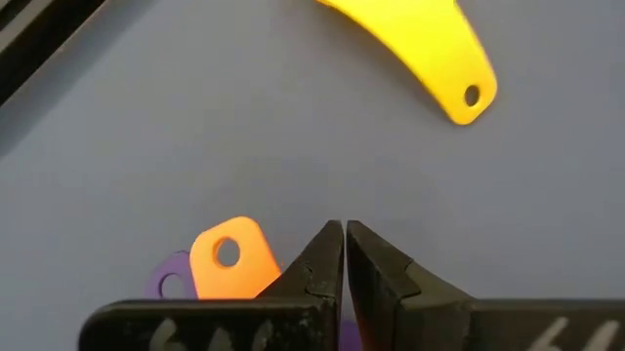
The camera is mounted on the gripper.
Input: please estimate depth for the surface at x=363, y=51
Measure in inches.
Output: I'd estimate 6.2 in.
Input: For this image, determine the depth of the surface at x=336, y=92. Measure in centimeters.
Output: It's about 15.7 cm away.
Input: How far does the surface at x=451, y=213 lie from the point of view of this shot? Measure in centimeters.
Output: Approximately 16.1 cm.
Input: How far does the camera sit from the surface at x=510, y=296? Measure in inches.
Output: 6.5 in from the camera.
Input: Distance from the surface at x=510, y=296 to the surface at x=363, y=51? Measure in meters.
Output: The distance is about 0.148 m.
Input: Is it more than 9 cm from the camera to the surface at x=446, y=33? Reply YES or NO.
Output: YES
